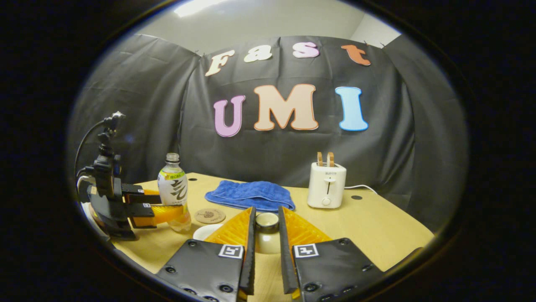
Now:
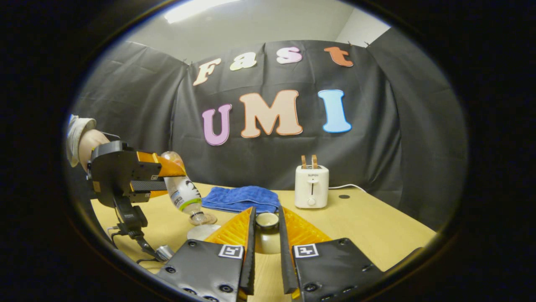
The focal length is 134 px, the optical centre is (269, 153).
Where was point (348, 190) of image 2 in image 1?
[360, 191]
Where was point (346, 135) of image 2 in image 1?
[362, 134]
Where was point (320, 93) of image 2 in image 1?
[337, 89]
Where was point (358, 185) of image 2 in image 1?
[370, 186]
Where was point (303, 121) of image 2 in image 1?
[319, 117]
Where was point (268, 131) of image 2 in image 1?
[282, 125]
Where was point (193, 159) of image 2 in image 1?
[202, 150]
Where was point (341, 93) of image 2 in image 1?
[358, 91]
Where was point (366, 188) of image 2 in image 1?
[377, 189]
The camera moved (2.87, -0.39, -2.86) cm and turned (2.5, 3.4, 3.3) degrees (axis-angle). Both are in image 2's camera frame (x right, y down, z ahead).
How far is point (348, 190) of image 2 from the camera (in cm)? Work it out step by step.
In image 1: (360, 191)
Lens distortion: too large to triangulate
Estimated depth ≈ 61.0 cm
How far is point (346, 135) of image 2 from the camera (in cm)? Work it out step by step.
In image 1: (362, 134)
Lens distortion: too large to triangulate
Estimated depth ≈ 64.3 cm
